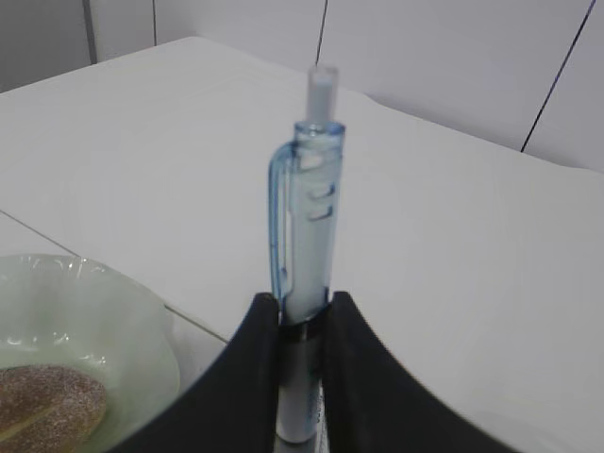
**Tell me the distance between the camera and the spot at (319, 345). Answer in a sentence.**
Looking through the camera, the spot at (319, 345) is about 4.4 inches away.

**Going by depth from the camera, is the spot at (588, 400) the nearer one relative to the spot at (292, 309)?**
nope

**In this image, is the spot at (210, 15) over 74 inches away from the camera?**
nope

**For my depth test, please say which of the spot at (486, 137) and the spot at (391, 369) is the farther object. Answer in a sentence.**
Between the spot at (486, 137) and the spot at (391, 369), the greater distance from the camera belongs to the spot at (486, 137).

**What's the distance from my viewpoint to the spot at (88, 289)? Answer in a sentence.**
Relative to the camera, the spot at (88, 289) sits at a depth of 14.4 inches.

